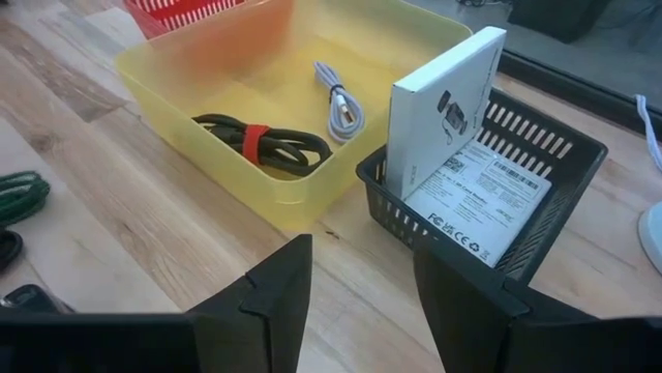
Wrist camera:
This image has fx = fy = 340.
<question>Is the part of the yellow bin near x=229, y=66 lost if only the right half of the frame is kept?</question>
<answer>yes</answer>
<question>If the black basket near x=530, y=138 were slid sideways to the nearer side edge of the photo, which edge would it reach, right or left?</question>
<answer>right</answer>
